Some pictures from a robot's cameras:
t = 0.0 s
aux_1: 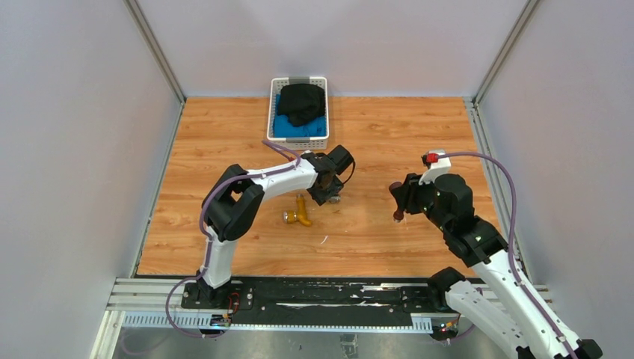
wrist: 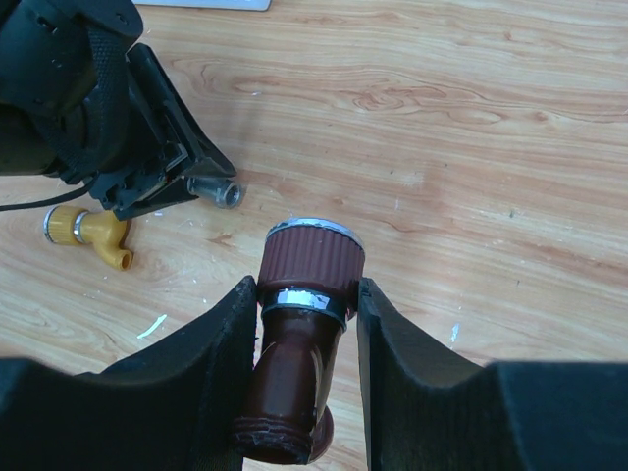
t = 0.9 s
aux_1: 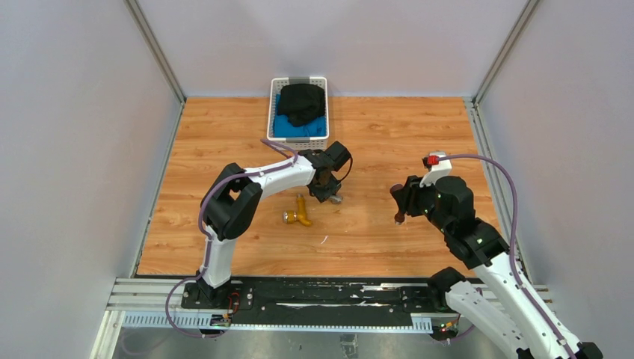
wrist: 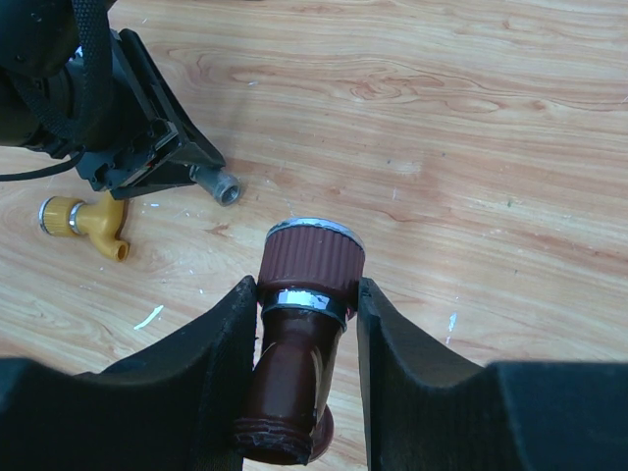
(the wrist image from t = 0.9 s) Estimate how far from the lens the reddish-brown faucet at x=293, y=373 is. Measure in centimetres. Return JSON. {"estimate_cm": 11.1}
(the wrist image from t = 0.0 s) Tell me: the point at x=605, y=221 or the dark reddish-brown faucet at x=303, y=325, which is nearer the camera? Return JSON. {"estimate": "dark reddish-brown faucet at x=303, y=325"}
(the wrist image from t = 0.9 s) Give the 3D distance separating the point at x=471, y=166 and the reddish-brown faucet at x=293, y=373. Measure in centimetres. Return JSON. {"estimate_cm": 28.5}
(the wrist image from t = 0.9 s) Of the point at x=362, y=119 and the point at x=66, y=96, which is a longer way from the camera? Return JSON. {"estimate": "point at x=362, y=119"}
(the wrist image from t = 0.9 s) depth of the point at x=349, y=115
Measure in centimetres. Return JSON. {"estimate_cm": 38.1}
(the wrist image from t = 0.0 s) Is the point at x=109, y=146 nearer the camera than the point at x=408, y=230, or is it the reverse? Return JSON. {"estimate": "point at x=109, y=146"}
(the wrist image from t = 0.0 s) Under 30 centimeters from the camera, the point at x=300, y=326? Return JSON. {"estimate": true}
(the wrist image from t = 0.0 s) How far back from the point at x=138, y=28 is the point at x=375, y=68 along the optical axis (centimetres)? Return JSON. {"estimate_cm": 18.8}
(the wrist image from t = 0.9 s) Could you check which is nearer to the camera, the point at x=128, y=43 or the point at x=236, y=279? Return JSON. {"estimate": "point at x=128, y=43"}
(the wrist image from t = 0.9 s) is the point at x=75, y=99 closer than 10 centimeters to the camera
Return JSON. {"estimate": false}
